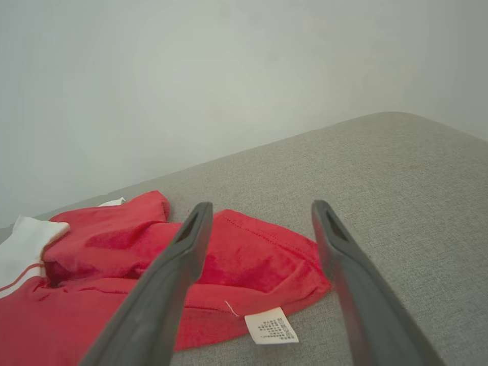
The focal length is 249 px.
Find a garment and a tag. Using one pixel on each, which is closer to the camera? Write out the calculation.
Garment: at (251, 259), depth ≈ 20.7 cm
Tag: at (271, 326), depth ≈ 17.2 cm
Comparison: 17.2 < 20.7
Closer: tag
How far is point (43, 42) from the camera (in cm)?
48.9
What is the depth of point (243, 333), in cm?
17.9
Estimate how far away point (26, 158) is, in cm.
59.1
